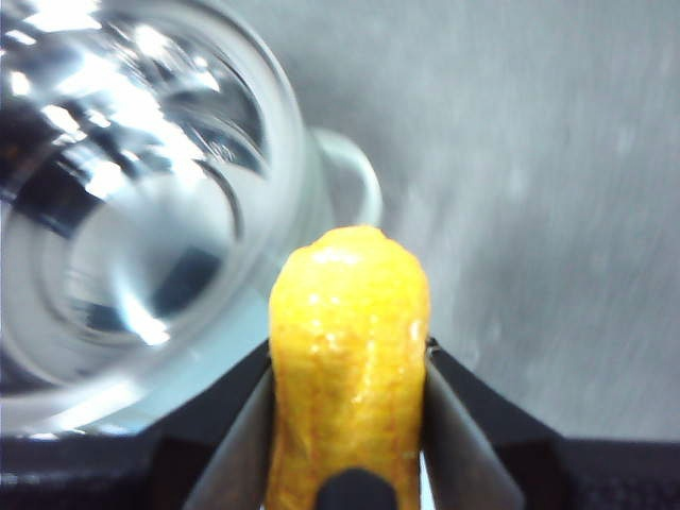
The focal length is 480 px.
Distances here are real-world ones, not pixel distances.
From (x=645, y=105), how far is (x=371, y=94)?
0.682 ft

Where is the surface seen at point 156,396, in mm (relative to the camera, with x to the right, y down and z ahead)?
(-75, 56, 187)

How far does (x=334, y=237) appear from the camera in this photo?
0.352 feet

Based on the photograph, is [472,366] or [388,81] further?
[388,81]

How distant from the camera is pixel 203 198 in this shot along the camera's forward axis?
0.31 meters

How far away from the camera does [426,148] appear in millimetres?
365

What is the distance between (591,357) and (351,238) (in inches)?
10.26

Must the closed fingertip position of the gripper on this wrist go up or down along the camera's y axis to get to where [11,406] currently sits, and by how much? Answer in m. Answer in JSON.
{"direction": "down", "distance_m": 0.036}

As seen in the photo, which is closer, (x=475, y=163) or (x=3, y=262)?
(x=3, y=262)

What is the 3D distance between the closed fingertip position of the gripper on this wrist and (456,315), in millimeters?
201

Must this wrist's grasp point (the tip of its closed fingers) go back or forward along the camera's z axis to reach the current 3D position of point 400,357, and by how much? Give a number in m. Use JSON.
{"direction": "back", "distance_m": 0.038}

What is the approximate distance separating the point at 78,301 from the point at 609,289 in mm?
333

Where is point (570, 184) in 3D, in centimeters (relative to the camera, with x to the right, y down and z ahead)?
(15.9, -5.0, 34.6)

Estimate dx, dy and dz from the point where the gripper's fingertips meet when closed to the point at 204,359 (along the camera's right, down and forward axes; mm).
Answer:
(-58, 17, 59)

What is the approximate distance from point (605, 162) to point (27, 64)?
14.72 inches

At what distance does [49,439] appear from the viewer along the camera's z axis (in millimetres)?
57

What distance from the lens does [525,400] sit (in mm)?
298

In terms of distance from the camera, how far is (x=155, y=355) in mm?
185

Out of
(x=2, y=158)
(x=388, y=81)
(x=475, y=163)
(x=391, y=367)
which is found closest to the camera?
(x=391, y=367)

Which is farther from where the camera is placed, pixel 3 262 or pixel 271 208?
pixel 3 262

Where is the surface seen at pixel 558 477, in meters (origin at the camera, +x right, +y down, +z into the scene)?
(0.026, 0.028, 0.060)

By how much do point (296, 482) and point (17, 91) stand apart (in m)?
0.28

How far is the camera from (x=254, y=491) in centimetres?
10.2

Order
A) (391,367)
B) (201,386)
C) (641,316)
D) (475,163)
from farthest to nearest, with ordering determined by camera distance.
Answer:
(475,163) → (641,316) → (201,386) → (391,367)

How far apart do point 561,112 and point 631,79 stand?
6.3 centimetres

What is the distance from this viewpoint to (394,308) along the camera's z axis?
0.10 m

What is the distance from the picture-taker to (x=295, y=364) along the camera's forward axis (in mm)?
95
